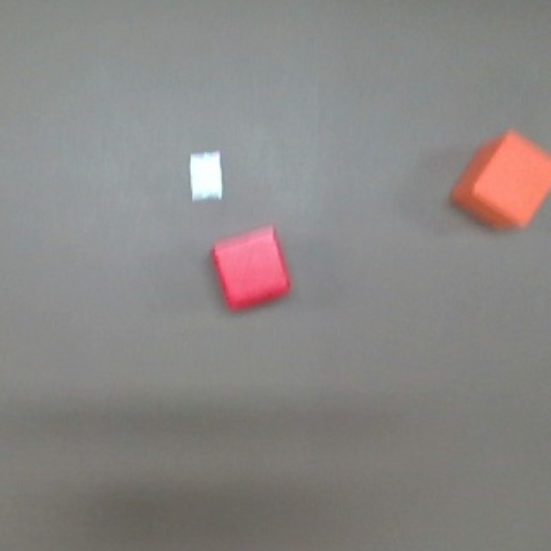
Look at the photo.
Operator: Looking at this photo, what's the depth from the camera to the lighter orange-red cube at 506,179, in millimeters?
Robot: approx. 489 millimeters
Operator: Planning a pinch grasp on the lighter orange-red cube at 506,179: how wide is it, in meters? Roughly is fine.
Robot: approx. 0.06 meters
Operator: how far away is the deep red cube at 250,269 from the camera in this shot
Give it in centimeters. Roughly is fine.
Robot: approx. 50 centimeters
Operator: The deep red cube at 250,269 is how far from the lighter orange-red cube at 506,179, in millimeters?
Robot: approx. 198 millimeters
